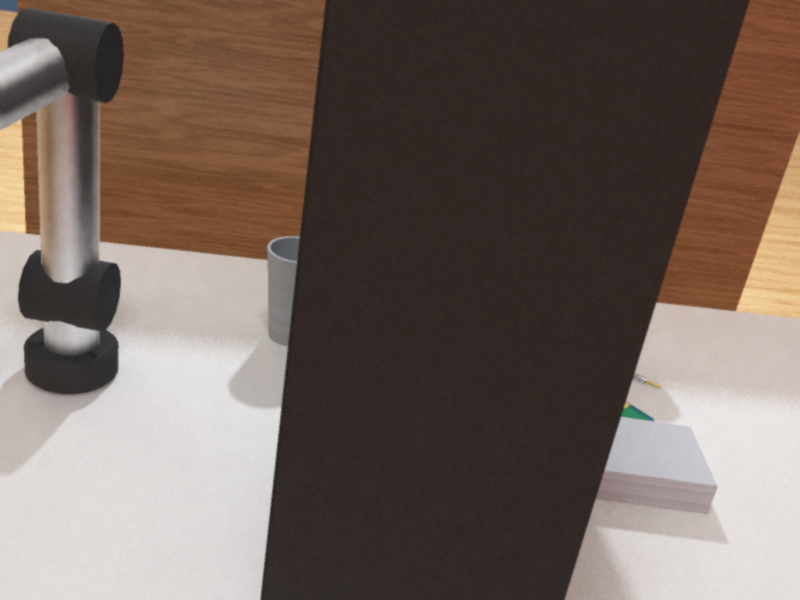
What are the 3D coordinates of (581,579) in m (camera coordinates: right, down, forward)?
(0.150, 0.232, 0.769)

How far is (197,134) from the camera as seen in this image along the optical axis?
1401 mm

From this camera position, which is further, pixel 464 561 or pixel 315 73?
pixel 315 73

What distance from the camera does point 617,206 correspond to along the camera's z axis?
0.48m

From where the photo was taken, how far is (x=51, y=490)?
2.524 feet

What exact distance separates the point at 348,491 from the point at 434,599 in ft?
0.33

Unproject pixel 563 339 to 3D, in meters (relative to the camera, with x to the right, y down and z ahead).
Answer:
(0.091, 0.022, 0.517)

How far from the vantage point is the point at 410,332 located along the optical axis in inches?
20.61

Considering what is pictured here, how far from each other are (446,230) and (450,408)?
112 mm

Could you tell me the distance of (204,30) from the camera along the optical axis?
1331 mm

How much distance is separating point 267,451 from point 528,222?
454mm

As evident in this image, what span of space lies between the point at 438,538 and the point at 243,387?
16.10 inches

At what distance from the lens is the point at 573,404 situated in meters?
0.53

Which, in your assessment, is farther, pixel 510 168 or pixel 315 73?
pixel 315 73

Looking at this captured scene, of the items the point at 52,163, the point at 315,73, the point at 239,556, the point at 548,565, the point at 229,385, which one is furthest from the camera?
the point at 315,73

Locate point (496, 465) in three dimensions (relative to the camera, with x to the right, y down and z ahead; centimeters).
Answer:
(5.8, 9.9, 55.8)

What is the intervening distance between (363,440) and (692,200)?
108.9 cm

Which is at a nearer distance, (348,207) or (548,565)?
(348,207)

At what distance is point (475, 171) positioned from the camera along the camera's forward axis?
479mm

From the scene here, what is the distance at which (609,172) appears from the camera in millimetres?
472

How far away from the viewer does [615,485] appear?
2.824ft

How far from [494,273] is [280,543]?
23.6 centimetres

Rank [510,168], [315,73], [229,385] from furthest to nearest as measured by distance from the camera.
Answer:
[315,73]
[229,385]
[510,168]
